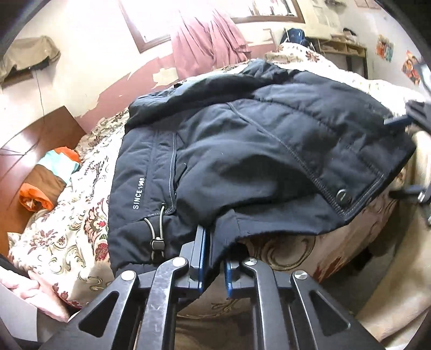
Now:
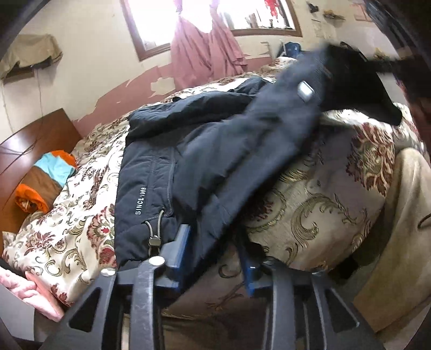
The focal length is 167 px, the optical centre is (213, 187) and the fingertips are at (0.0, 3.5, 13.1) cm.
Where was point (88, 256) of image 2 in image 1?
[86, 252]
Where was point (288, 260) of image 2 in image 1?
[303, 256]
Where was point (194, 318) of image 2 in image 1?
[200, 318]
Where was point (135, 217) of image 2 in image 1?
[132, 212]
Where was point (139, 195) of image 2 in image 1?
[137, 187]
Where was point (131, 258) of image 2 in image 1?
[132, 261]
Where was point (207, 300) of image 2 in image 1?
[214, 301]
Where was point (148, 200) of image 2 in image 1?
[147, 193]
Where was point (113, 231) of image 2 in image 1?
[108, 226]
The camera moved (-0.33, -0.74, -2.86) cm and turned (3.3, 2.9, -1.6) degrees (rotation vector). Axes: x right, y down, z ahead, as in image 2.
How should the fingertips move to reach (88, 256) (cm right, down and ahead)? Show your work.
Same point in image 1: (86, 252)
Lens distortion: too large to triangulate
Depth by eye ≈ 19.6 cm
Right of the camera ≈ -20.2 cm
Down from the camera ≈ 11.2 cm
From the fingertips = (right, down, depth) − fingertips = (-20.2, 11.2, 19.6) − (0.0, 3.5, 13.1) = (-20.2, 7.7, 6.5) cm
Would the fingertips close on that exact spot? no
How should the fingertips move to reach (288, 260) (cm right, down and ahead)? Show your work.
Same point in image 1: (303, 256)
Lens distortion: too large to triangulate
Depth by eye ≈ 19.2 cm
Right of the camera ≈ 10.2 cm
Down from the camera ≈ 9.8 cm
From the fingertips = (right, down, depth) − fingertips = (10.2, 9.8, 19.2) − (0.0, 3.5, 13.1) = (10.2, 6.3, 6.1) cm
Would the fingertips close on that exact spot? no
